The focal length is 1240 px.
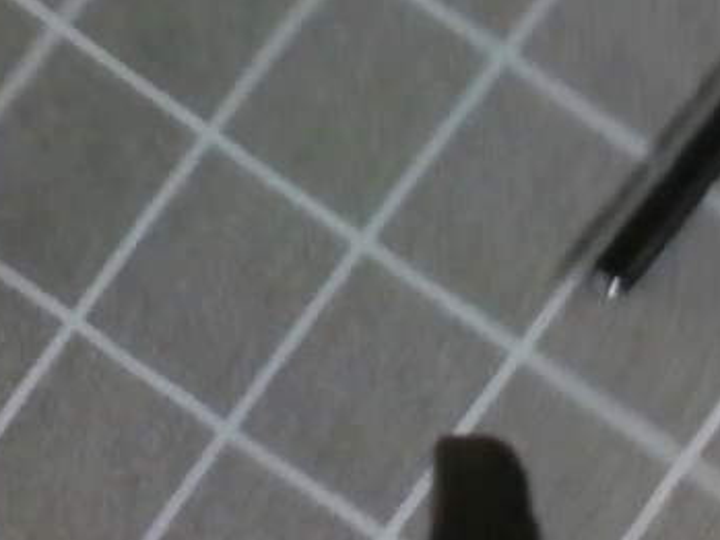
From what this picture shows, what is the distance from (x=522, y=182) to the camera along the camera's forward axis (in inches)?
11.30

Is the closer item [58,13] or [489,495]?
[489,495]

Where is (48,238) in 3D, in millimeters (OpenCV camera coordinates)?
(-72, -7, 287)

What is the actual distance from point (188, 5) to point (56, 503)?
0.393ft

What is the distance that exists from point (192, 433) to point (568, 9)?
0.13 m

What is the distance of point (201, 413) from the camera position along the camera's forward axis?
0.29m

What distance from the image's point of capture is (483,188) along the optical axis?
28.7 centimetres

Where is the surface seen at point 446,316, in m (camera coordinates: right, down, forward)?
(0.020, 0.011, 0.286)

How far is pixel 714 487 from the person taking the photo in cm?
28.6

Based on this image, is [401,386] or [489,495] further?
[401,386]

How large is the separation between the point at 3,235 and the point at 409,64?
0.10m

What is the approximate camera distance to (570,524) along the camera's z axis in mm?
285

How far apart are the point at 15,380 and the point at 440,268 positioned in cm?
10.1

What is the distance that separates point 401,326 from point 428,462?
0.03 metres

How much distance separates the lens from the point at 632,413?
0.937 ft

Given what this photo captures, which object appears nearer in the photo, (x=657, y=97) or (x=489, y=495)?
(x=489, y=495)

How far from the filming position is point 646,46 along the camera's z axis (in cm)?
28.7

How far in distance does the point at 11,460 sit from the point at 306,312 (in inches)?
3.00

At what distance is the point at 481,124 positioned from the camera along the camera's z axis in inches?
11.33

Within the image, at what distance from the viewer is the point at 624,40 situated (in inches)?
11.31

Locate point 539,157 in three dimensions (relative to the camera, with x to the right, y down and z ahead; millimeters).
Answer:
(41, -26, 287)
